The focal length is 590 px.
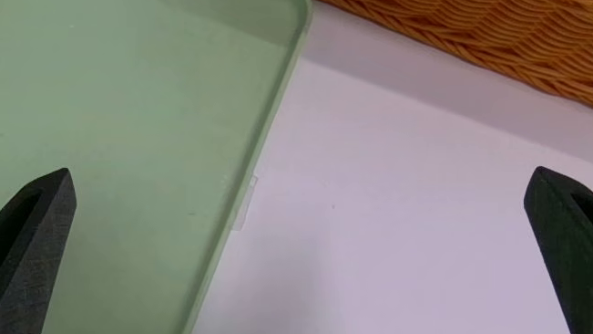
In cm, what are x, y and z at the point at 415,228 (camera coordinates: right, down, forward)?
(5.6, 3.0, 28.6)

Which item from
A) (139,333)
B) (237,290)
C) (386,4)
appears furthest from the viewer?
(386,4)

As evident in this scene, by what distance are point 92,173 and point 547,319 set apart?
0.715 ft

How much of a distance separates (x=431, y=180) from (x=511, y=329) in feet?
0.264

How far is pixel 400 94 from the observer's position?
33.1cm

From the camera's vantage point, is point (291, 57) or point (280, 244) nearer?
point (280, 244)

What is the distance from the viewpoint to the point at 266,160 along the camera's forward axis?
28.8cm

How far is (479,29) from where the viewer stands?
1.090ft

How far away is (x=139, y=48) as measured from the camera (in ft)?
1.001

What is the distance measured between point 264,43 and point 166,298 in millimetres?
154

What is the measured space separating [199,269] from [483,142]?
0.170 meters

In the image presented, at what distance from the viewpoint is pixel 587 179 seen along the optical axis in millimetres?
328

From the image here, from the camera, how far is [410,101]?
0.330 m

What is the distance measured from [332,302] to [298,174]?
65mm

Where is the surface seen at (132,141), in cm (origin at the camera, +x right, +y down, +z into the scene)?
(-7.7, -1.2, 27.4)

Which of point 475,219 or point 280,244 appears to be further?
point 475,219

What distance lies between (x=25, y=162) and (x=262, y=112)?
116mm

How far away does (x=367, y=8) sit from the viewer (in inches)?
13.67

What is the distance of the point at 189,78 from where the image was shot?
301mm

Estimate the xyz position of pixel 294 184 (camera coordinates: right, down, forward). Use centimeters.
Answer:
(-0.1, 0.9, 28.4)

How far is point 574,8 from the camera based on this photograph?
284 millimetres

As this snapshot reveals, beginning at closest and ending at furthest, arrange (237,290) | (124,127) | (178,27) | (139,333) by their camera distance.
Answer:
(139,333), (237,290), (124,127), (178,27)

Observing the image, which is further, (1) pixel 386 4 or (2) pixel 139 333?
(1) pixel 386 4
